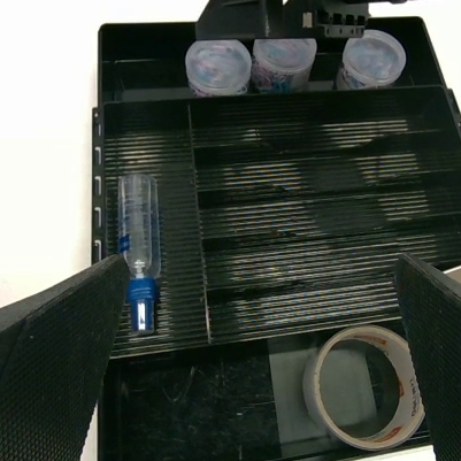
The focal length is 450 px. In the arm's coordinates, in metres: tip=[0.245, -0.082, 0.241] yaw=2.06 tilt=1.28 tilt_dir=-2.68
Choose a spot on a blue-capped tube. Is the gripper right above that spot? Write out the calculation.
Blue-capped tube: pixel (138, 237)
Spot straight below the gripper: (238, 366)
Error right in the picture ≈ -0.083 m
Error up in the picture ≈ 0.093 m
Picture right, in the arm's axes = (cos(yaw), sin(yaw)) = (cos(2.06), sin(2.06)) = (-0.470, 0.883)
Picture up, in the arm's axes = (-sin(yaw), cos(yaw)) = (-0.883, -0.470)
Move = error right * picture right + error up * picture up = -0.083 * (-0.470, 0.883) + 0.093 * (-0.883, -0.470) = (-0.043, -0.117) m
New position = tip + move = (0.245, -0.082) + (-0.043, -0.117) = (0.202, -0.199) m
Distance to move = sqrt((-0.043)^2 + (-0.117)^2) = 0.125 m
Lined up (within 0.02 m)? 0.125 >= 0.02, so no
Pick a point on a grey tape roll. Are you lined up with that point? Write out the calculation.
Grey tape roll: pixel (365, 385)
Spot straight below the gripper: (238, 366)
Error right in the picture ≈ 0.101 m
Error up in the picture ≈ -0.014 m
Picture right, in the arm's axes = (cos(yaw), sin(yaw)) = (cos(2.06), sin(2.06)) = (-0.470, 0.883)
Picture up, in the arm's axes = (-sin(yaw), cos(yaw)) = (-0.883, -0.470)
Move = error right * picture right + error up * picture up = 0.101 * (-0.470, 0.883) + (-0.014) * (-0.883, -0.470) = (-0.035, 0.096) m
New position = tip + move = (0.245, -0.082) + (-0.035, 0.096) = (0.210, 0.014) m
Distance to move = sqrt((-0.035)^2 + 0.096^2) = 0.102 m
Lined up (within 0.02 m)? 0.102 >= 0.02, so no
